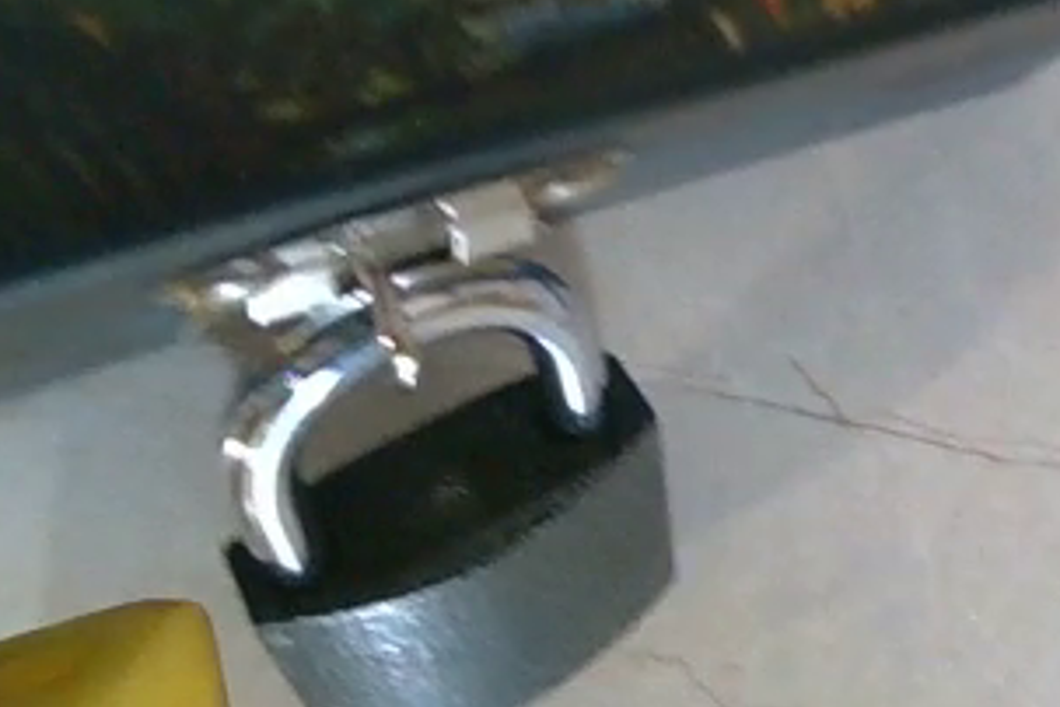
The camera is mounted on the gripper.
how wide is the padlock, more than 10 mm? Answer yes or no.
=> Yes
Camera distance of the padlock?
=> I'd estimate 94 mm.
